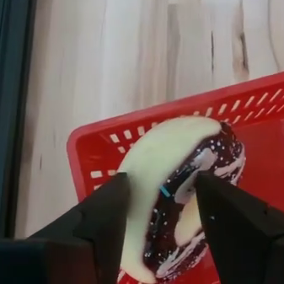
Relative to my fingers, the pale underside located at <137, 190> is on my left.
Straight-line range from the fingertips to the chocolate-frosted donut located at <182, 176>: 10 mm.
